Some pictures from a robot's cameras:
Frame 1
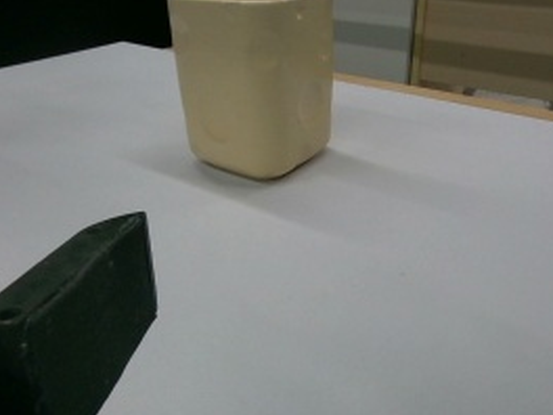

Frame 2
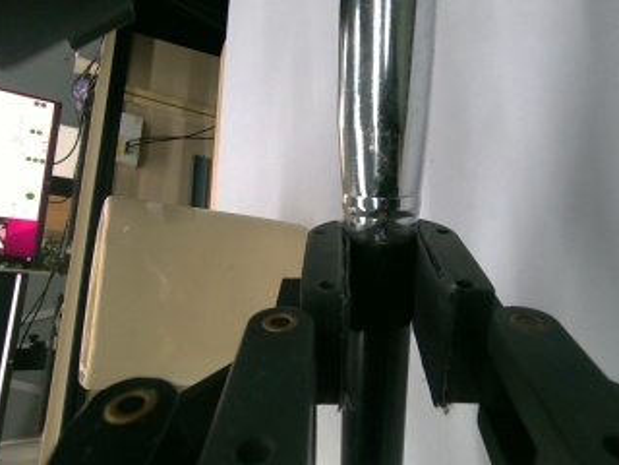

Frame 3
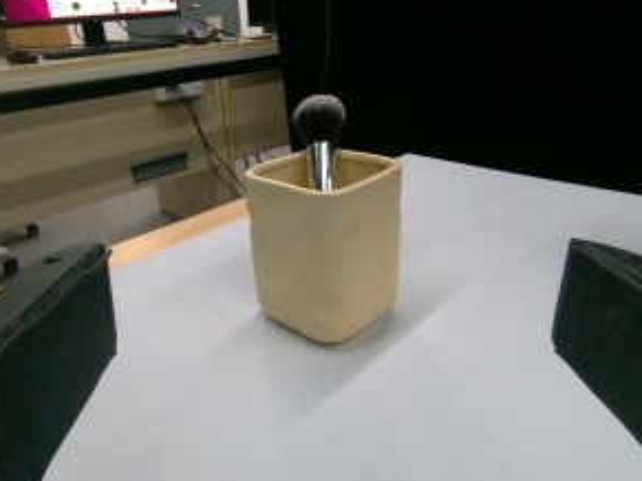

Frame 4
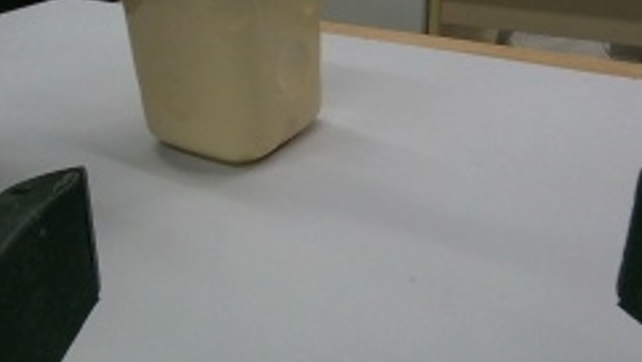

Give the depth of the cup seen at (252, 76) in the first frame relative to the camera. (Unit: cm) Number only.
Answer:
25.7
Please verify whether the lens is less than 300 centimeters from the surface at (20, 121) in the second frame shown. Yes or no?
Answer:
yes
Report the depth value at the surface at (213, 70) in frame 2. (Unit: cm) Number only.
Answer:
163.3
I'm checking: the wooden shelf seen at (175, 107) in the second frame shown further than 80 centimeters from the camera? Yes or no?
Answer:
yes
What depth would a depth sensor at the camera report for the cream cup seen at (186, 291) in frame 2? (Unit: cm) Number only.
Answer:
18.4
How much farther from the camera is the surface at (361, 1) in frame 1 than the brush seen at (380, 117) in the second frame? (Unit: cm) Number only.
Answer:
137.4
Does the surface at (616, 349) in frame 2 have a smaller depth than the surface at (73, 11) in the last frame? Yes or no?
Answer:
yes
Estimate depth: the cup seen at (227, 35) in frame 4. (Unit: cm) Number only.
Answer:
26.0
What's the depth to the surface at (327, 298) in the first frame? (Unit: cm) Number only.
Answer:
20.4
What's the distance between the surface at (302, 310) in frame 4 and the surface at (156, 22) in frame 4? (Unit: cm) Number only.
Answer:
15.5
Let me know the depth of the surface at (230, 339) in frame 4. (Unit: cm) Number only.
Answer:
20.1
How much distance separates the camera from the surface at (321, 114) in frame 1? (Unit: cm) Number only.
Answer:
30.6
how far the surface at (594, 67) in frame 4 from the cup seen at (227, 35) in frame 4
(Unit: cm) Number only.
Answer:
32.3
